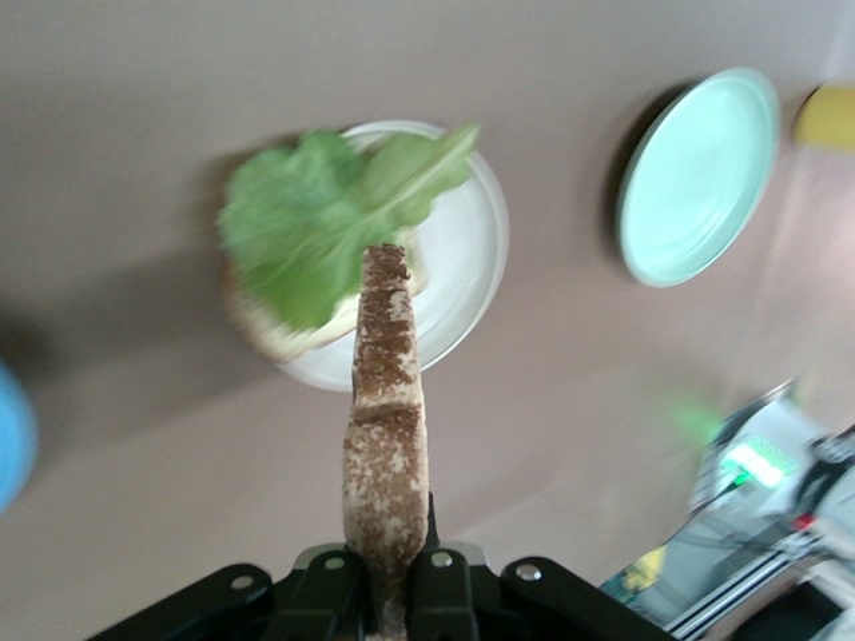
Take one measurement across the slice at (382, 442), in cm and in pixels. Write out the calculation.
Real size ≈ 1.9 cm
Endpoints: (344, 442), (426, 442)
Size in the image = 426 − 344 = 82 px
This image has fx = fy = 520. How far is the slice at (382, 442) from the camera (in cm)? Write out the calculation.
Distance from the camera = focal length × real size / size in the image = 520 × 1.9 / 82 = 12.0 cm
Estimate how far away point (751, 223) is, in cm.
60.4
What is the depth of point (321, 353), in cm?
38.4
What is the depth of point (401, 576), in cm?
11.2
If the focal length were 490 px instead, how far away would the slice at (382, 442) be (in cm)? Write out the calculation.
Distance from the camera = focal length × real size / size in the image = 490 × 1.9 / 82 = 11.4 cm
